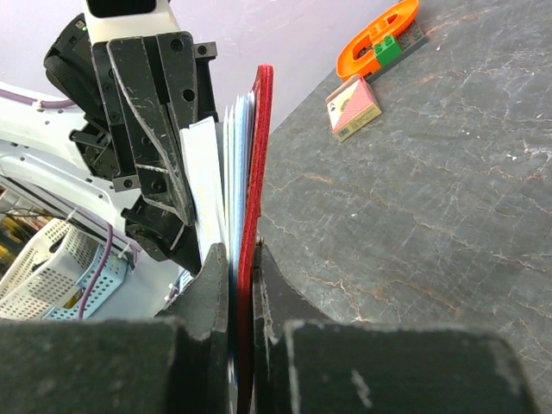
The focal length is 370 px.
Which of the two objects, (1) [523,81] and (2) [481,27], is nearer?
(1) [523,81]

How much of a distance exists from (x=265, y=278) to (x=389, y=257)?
255 millimetres

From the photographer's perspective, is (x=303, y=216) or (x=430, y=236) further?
(x=303, y=216)

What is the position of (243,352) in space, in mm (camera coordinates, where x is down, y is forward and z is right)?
(41, 104, -9)

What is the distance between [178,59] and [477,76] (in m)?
0.325

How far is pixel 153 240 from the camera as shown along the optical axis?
47.3cm

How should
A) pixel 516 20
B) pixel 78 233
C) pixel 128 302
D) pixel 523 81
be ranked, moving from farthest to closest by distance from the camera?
pixel 78 233
pixel 128 302
pixel 516 20
pixel 523 81

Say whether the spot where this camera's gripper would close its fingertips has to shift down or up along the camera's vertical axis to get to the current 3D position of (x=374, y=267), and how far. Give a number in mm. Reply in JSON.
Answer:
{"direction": "down", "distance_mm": 37}

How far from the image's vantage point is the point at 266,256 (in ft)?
0.415

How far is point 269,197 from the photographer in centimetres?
57.3

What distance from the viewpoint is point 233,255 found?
0.110 meters

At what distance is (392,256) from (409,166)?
0.356 feet

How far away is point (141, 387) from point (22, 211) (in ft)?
2.947

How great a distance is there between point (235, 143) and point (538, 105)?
0.320m

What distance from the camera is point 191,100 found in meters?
0.223

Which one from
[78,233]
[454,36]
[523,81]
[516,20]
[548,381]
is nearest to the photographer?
[548,381]

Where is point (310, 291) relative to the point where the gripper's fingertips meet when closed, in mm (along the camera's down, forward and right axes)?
(68, 230, 48)

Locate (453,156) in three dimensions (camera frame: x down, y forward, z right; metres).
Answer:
(-0.047, 0.357, 0.163)

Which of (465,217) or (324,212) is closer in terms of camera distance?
(465,217)

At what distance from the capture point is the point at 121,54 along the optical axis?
0.211 meters

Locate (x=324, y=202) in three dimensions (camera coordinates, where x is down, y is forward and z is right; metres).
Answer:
(-0.006, 0.459, 0.058)

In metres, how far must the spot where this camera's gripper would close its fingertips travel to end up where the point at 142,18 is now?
0.171

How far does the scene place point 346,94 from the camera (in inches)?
21.45

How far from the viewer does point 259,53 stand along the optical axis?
72.7 centimetres

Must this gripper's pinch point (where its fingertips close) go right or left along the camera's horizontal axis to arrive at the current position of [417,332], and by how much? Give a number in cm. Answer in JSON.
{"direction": "right", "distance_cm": 2.6}

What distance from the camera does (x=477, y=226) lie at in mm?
295
